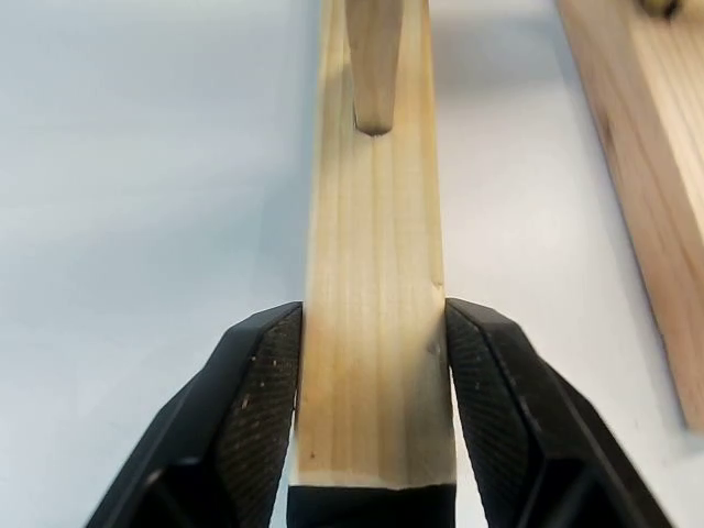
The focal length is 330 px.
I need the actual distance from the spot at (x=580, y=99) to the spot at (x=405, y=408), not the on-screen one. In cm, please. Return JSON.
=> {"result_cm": 18.4}
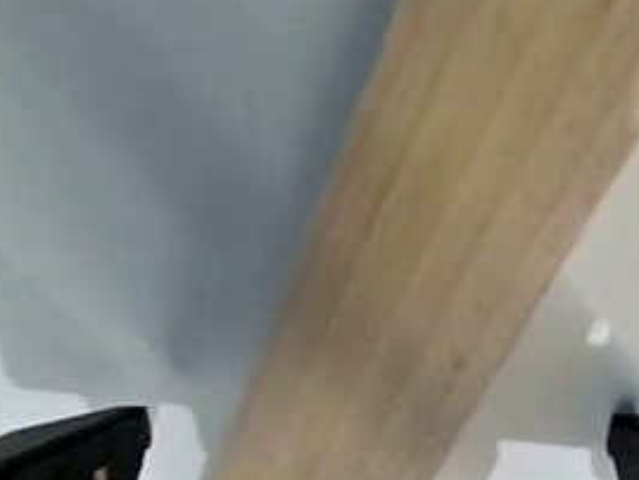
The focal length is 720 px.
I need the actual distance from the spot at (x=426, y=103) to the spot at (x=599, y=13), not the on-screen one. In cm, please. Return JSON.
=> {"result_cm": 1.9}
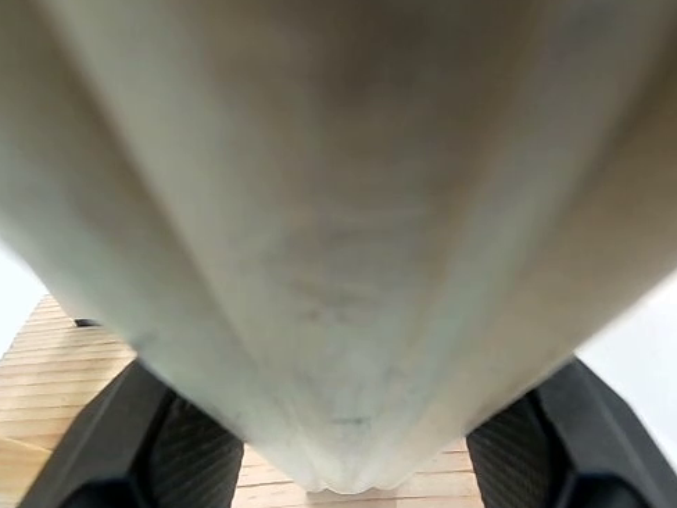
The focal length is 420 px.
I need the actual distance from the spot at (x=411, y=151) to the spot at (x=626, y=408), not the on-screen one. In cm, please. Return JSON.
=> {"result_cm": 5.0}
